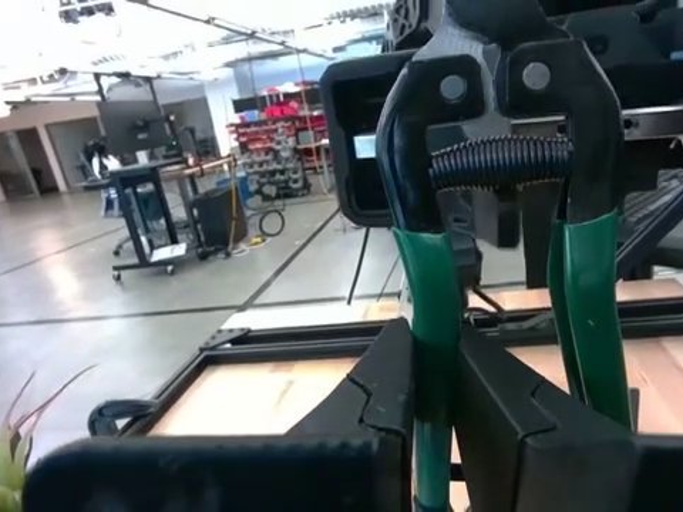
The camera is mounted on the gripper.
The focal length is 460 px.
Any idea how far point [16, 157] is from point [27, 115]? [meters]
0.53m
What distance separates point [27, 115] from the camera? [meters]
5.70m
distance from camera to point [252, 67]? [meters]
5.34m
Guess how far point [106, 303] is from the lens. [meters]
4.08m
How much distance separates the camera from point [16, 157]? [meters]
5.86m
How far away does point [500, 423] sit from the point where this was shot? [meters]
0.06m
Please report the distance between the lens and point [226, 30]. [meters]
5.21m
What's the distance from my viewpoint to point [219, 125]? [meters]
5.58m
